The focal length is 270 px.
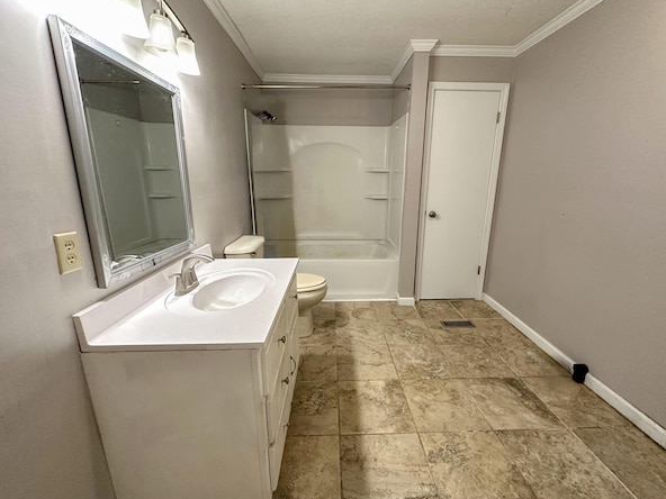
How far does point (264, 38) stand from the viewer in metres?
2.23

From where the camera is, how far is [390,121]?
3296 mm

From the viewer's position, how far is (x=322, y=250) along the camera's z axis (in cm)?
361

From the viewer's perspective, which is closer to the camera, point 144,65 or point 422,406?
point 144,65

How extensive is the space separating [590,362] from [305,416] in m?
1.76

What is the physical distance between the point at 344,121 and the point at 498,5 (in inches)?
73.4

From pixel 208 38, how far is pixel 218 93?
0.30m

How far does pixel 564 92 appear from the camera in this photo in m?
1.80

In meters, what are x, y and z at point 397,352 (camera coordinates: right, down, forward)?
(0.49, 0.76, 2.03)

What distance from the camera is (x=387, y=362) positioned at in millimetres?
1918

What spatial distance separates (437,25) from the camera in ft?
6.43

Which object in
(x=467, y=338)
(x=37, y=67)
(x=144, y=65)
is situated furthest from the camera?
(x=467, y=338)

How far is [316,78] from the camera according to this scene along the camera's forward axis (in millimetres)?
3017

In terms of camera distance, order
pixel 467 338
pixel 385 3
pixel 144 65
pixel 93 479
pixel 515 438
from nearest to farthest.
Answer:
pixel 93 479
pixel 144 65
pixel 515 438
pixel 385 3
pixel 467 338

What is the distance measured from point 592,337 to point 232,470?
81.1 inches

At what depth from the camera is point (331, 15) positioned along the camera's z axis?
1.86 metres

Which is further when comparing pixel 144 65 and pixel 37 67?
pixel 144 65

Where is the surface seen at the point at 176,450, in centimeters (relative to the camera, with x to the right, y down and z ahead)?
(-51, 65, 92)

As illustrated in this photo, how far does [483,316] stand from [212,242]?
2.40m

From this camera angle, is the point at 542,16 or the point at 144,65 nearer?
the point at 144,65

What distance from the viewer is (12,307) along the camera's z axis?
673 mm

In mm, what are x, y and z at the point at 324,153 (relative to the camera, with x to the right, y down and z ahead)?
(-97, -1222, 3469)

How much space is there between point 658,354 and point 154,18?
8.73ft
